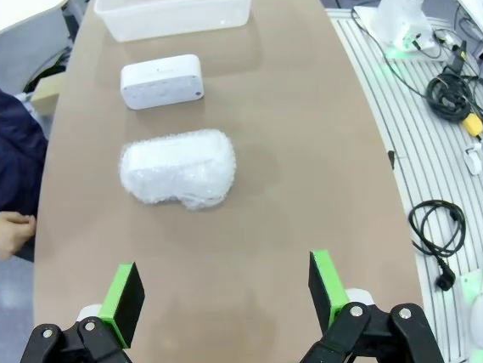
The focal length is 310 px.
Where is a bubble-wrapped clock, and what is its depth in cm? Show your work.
Location: (177, 167)
Edge pixels: (121, 181), (236, 164)
Size in the image = √((236 − 121)² + (181 − 164)²) = 116 px
Physical size ≈ 15.5 cm
Distance from the camera = focal length × physical size ÷ size in the image = 310 × 15.5 ÷ 116 = 41.4 cm
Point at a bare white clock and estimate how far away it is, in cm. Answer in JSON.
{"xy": [162, 81], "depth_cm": 46.9}
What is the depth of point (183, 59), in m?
0.48
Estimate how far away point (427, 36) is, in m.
0.68
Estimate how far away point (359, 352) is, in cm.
8.9
